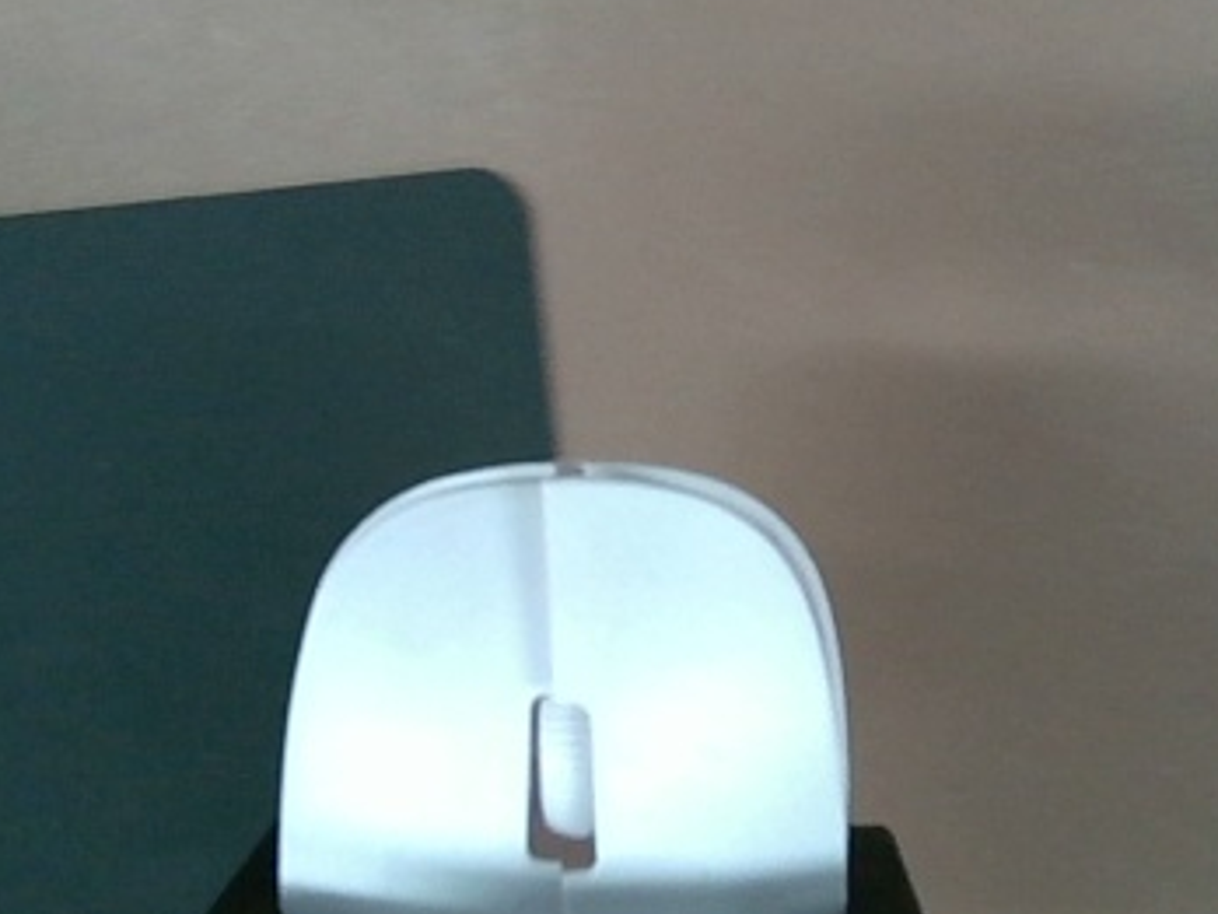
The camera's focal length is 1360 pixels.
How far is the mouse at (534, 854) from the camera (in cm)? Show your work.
Physical size ≈ 5.7 cm
Endpoints: (278, 854), (845, 854)
Size in pixels = 845 − 278 = 567 px
Depth = focal length × physical size / size in pixels = 1360 × 5.7 / 567 = 13.7 cm
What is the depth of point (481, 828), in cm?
13.5
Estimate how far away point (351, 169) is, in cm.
26.0
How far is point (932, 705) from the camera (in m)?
0.277
